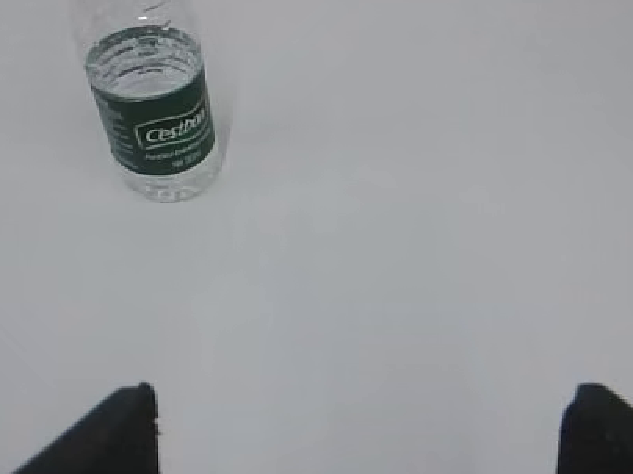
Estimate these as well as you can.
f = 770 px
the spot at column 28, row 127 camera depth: 48.5 centimetres
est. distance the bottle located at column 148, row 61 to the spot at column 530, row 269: 22.1 centimetres
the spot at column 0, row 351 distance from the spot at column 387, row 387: 18.9 centimetres
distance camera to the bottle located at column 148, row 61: 37.7 centimetres
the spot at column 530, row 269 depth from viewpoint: 40.5 centimetres
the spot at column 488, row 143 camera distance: 46.8 centimetres
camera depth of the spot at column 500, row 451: 34.1 centimetres
